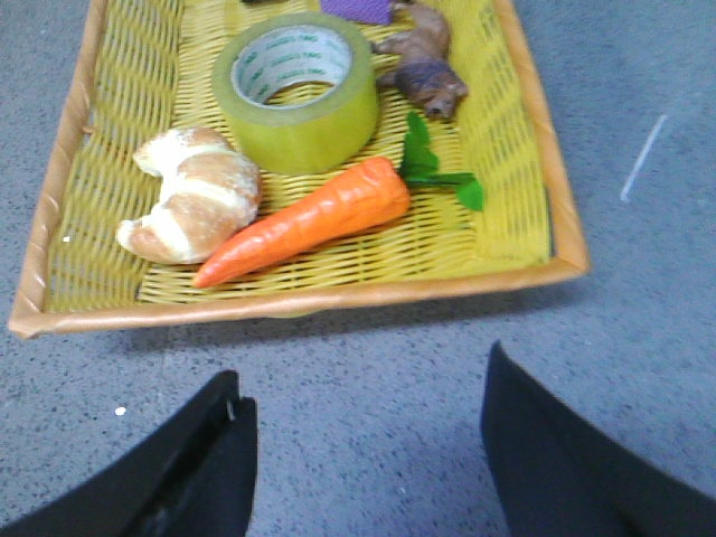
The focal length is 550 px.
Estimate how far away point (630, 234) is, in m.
0.36
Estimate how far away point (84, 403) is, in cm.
32.5
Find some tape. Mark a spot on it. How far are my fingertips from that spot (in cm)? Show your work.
Where the fingertips would meet: at (368, 406), depth ≈ 11.7 cm
Tape: at (286, 50), depth ≈ 40.9 cm
Ahead = object depth - fingertip depth = 40.9 - 11.7 = 29.2 cm
Right of the fingertips ≈ -5.3 cm
Down from the fingertips ≈ -18.3 cm
Total distance = √(ahead² + right² + down²) = √(29.2² + (-5.3)² + (-18.3)²) = 34.9 cm
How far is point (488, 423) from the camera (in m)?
0.11
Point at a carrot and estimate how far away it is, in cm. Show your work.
Pixel: (366, 195)
Edges: (193, 282), (401, 178)
Size in pixels = √((401 - 193)² + (282 - 178)²) = 233 px
True size ≈ 14.0 cm
Distance = focal length · true size / size in pixels = 550 · 14.0 / 233 = 33.0 cm
